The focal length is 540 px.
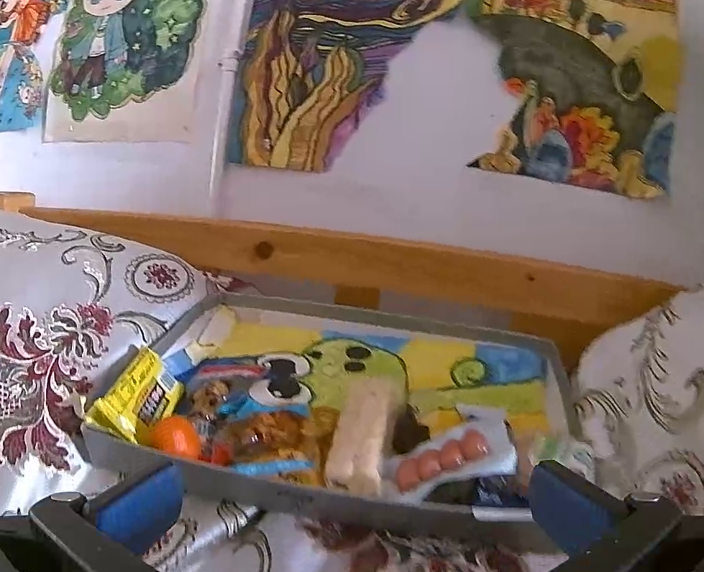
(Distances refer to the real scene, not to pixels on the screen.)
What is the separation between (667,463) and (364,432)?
0.220 m

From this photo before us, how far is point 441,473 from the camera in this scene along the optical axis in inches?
12.43

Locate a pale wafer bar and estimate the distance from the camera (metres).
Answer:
(361,434), 0.351 metres

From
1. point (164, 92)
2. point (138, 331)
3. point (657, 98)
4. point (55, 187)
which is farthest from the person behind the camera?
point (55, 187)

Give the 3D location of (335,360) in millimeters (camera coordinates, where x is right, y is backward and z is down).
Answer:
(-16, -505, 70)

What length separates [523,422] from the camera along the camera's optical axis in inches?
16.95

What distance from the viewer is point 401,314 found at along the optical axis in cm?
54.1

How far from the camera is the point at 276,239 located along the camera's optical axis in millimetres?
576

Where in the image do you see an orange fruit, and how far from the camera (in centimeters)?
(177, 437), 33.6 centimeters

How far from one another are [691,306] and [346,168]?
40.0 centimetres

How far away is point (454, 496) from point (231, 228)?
0.392 meters

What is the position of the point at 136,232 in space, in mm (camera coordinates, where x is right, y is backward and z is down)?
(-254, -601, -67)

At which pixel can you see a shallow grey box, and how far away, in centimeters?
[278,488], 31.1 centimeters

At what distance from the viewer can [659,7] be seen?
507 millimetres

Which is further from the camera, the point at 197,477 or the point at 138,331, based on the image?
the point at 138,331

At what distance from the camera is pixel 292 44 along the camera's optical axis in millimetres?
604

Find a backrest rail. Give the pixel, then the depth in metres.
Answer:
(350,257), 0.564 metres

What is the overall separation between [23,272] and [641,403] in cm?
55.2

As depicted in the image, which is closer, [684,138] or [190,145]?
[684,138]

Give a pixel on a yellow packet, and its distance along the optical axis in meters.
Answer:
(134,401), 0.366 meters

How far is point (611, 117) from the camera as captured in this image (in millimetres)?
547

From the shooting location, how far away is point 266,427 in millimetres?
363
